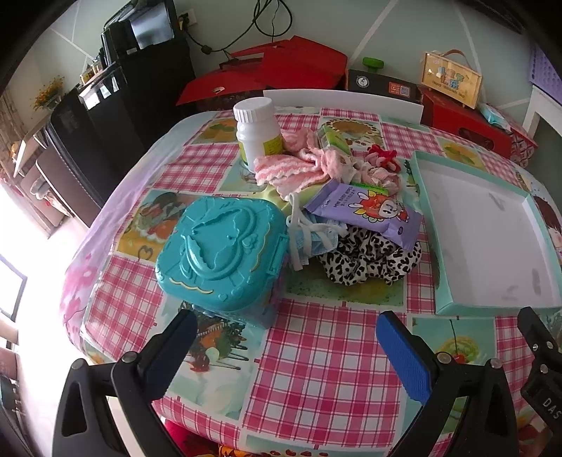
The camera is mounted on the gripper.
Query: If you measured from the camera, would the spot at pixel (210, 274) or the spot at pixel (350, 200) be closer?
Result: the spot at pixel (210, 274)
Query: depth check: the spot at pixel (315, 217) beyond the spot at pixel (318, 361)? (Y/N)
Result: Y
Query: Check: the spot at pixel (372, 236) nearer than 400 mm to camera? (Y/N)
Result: Y
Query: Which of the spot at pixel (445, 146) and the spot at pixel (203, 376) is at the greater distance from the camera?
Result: the spot at pixel (445, 146)
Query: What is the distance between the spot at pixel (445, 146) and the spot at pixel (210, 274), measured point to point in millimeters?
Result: approx. 465 mm
